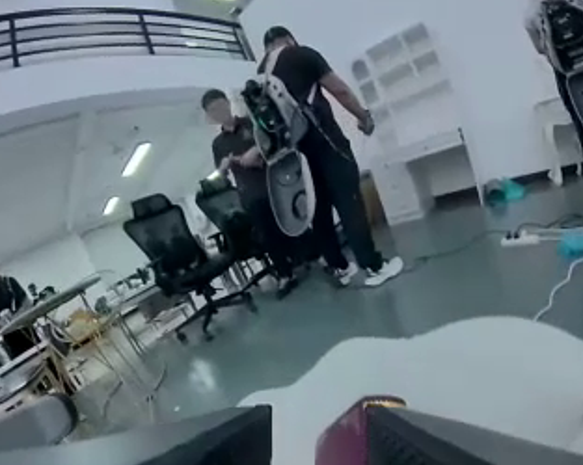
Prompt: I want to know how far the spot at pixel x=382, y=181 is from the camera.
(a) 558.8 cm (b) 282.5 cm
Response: b

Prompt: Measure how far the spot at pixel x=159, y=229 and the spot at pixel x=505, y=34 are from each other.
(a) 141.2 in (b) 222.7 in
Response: a

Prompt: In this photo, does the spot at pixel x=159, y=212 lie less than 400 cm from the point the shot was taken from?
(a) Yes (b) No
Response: a

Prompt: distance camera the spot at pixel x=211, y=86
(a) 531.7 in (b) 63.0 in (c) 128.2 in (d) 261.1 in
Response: c

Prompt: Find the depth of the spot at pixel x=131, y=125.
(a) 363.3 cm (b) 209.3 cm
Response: a

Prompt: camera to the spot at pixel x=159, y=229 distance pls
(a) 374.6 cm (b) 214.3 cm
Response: b

